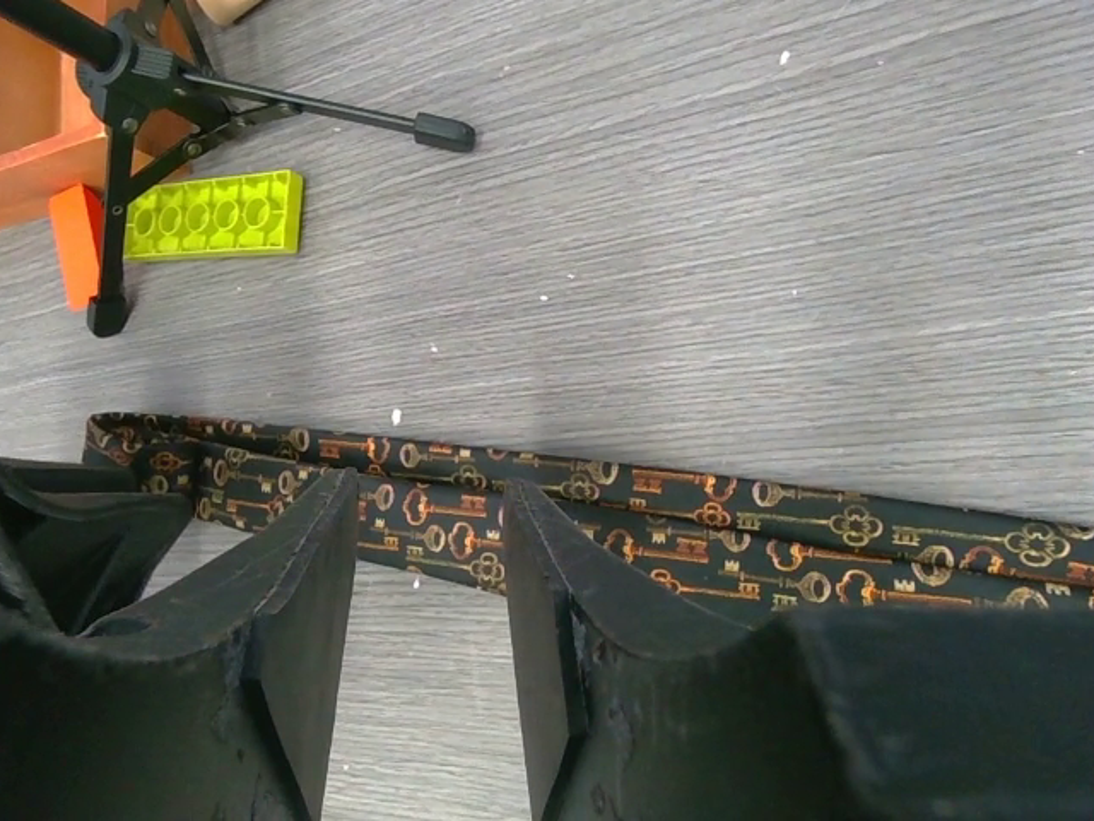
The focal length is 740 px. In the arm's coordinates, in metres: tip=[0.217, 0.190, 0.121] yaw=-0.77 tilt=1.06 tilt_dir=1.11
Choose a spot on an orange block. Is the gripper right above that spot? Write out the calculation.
Orange block: pixel (76, 206)
Going straight down, the gripper lands at: (586, 492)
Offset right in the image ≈ -0.231 m
Offset up in the image ≈ 0.130 m
Image right, in the arm's axes = (cos(yaw), sin(yaw)) = (cos(-0.77), sin(-0.77)) = (0.718, -0.696)
Image up, in the arm's axes = (-sin(yaw), cos(yaw)) = (0.696, 0.718)
Move = offset right * image right + offset up * image up = -0.231 * (0.718, -0.696) + 0.130 * (0.696, 0.718) = (-0.075, 0.254) m
New position = tip + move = (0.217, 0.190) + (-0.075, 0.254) = (0.142, 0.444) m
Distance to move = sqrt((-0.075)^2 + 0.254^2) = 0.265 m
Lined up (within 0.02 m)? 0.265 >= 0.02, so no
